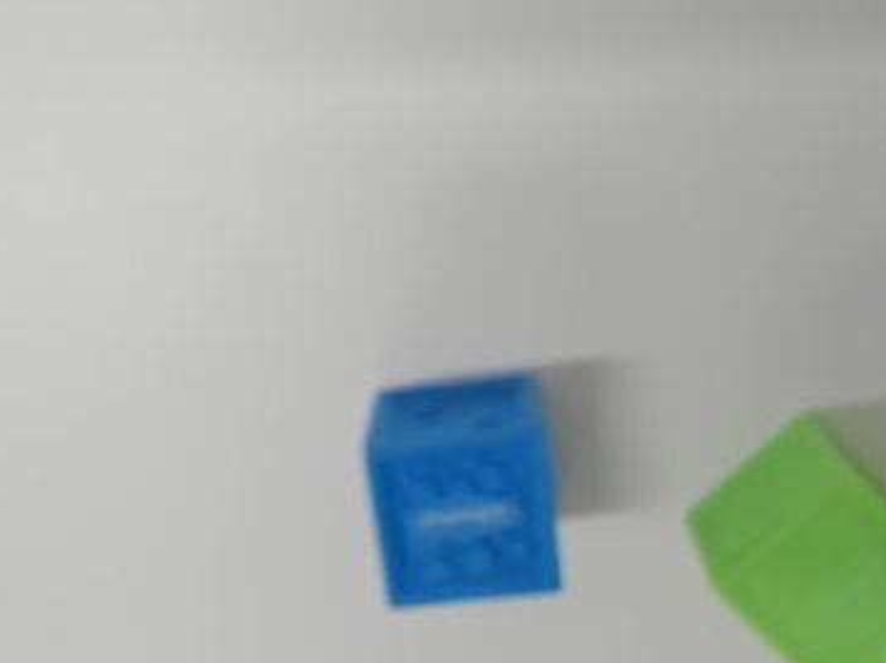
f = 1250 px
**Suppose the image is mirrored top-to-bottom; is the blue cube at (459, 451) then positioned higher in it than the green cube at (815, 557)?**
No.

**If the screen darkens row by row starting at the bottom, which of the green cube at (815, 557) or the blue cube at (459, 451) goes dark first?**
The green cube.

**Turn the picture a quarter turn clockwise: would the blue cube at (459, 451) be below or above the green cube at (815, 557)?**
Above.

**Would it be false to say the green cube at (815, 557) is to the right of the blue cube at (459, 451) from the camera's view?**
No.

